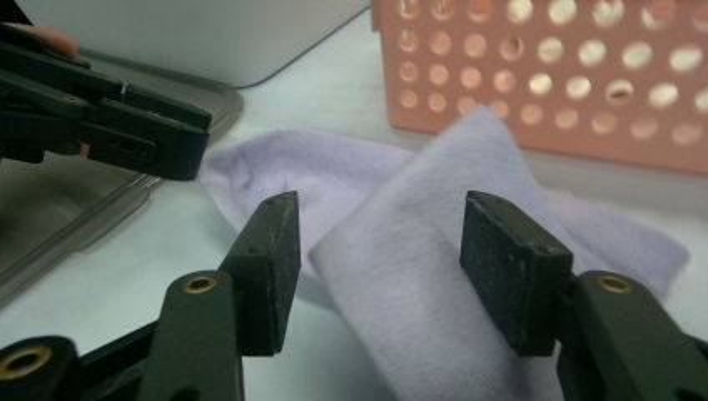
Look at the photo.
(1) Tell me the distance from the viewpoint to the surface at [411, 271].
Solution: 0.115 meters
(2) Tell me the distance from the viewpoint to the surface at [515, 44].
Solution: 0.151 meters
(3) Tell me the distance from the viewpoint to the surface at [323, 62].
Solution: 0.282 meters
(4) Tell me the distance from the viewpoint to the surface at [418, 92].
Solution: 0.185 meters
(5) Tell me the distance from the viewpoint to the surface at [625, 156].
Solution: 0.167 meters
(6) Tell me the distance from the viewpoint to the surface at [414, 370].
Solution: 0.091 meters
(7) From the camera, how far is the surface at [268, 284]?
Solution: 0.071 meters
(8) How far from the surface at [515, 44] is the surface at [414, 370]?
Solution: 0.134 meters
